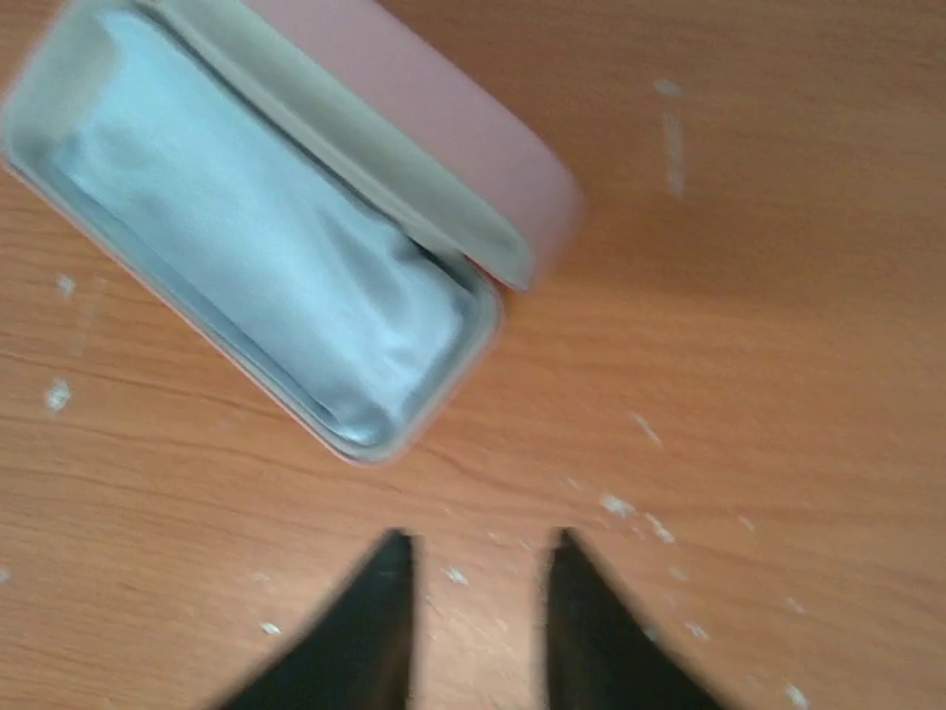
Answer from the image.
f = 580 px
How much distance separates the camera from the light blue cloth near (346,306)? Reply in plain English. Measured from the camera, the light blue cloth near (346,306) is 17.4 centimetres away.
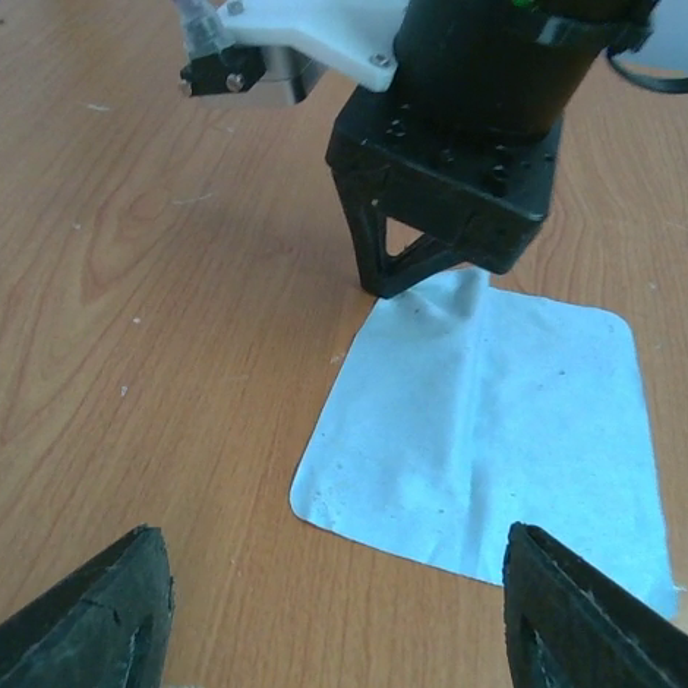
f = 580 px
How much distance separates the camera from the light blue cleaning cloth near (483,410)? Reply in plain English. Measured from the camera, the light blue cleaning cloth near (483,410) is 22.9 centimetres away.
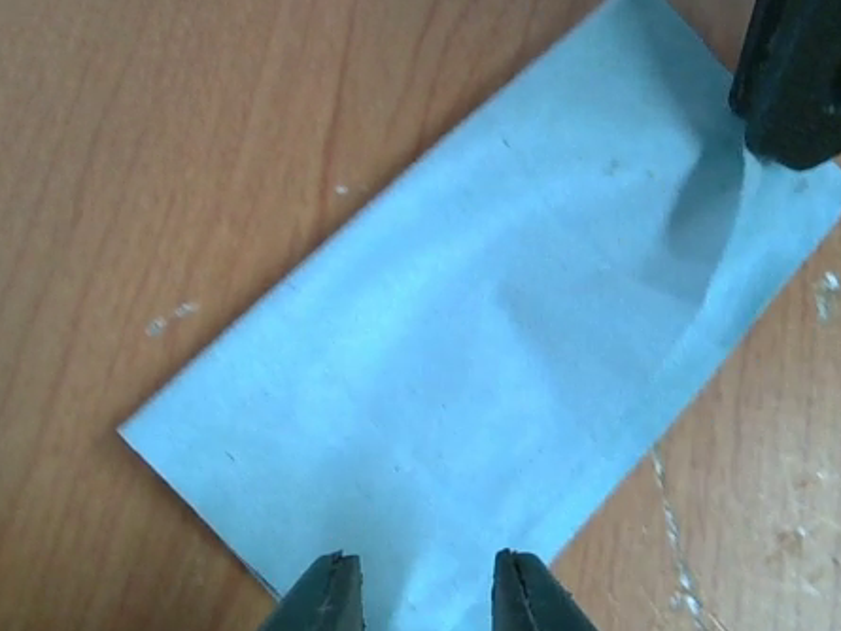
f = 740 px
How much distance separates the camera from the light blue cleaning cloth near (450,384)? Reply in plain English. Measured from the camera, the light blue cleaning cloth near (450,384) is 13.5 centimetres away.
